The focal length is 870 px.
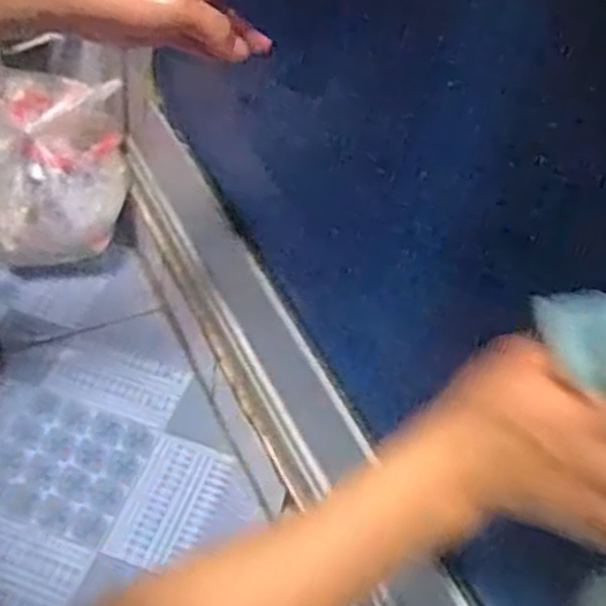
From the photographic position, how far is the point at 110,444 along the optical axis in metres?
0.796

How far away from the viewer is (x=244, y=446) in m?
0.794

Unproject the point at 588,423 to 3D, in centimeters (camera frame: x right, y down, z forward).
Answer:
(11.7, 5.0, 35.8)

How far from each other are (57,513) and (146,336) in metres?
0.208

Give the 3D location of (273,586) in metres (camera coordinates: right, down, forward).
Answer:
(-0.013, 0.127, 0.388)

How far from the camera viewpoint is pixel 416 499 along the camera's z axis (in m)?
0.394

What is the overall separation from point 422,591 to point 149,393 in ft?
1.169

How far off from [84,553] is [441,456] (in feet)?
1.404

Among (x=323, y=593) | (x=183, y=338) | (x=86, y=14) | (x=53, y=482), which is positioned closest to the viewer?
(x=323, y=593)

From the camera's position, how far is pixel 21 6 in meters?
0.470

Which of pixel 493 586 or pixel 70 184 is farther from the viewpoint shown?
pixel 70 184

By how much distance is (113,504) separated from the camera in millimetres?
755

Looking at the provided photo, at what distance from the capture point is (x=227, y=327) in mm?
781

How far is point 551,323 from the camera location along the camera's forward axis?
14.51 inches

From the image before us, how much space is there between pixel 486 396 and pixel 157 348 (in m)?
0.535

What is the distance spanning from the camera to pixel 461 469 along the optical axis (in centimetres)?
39.2

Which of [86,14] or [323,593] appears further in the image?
[86,14]

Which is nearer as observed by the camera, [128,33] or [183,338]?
[128,33]

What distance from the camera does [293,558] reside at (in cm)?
39.4

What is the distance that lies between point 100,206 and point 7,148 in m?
0.103

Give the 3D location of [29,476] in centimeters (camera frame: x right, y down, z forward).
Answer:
(-24.2, 15.3, 76.5)

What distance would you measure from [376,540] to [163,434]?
440 mm

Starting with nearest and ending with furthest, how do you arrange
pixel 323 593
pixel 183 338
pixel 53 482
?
pixel 323 593
pixel 53 482
pixel 183 338
